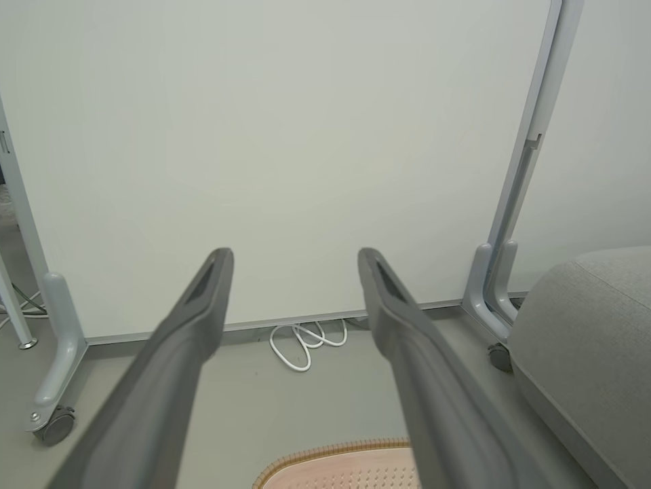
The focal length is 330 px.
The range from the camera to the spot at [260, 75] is 21.2 in.
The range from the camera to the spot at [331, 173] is 25.5 in.
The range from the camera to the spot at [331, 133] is 24.1 in.
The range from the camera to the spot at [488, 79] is 25.4 in.
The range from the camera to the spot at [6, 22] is 16.5 in.
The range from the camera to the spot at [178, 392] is 2.7 in.
